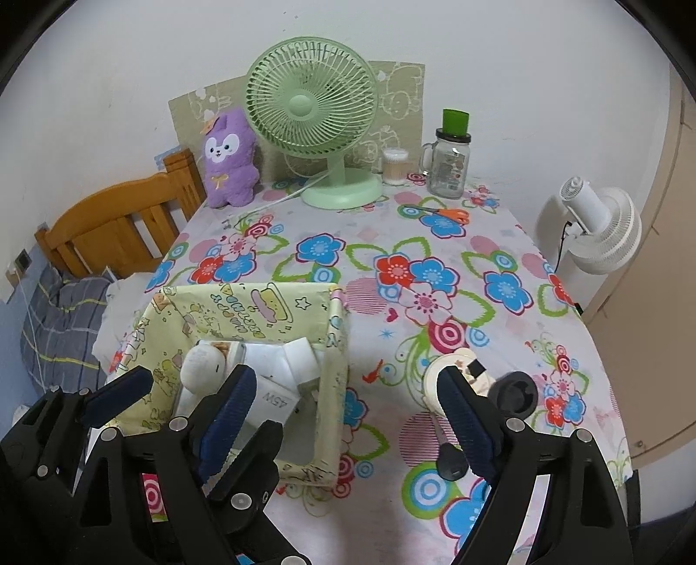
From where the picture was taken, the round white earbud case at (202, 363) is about 0.23 meters away.
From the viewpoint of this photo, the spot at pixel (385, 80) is 0.43 meters away.
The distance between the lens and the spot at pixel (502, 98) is 0.42 meters.
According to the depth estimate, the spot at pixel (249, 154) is 0.49 meters from the camera.
